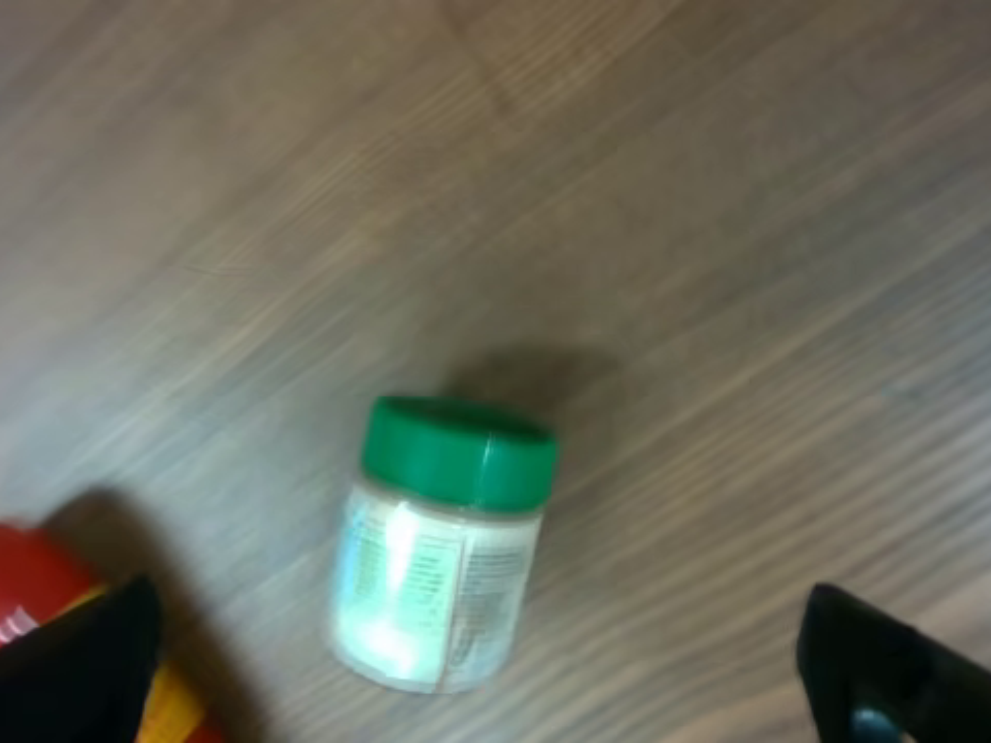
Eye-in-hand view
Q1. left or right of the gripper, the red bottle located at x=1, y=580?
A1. Left.

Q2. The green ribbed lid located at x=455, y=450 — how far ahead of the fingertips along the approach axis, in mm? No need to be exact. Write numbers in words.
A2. One hundred three millimetres.

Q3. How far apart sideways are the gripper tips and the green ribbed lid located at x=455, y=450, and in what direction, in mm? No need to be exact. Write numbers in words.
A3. Left by eight millimetres.

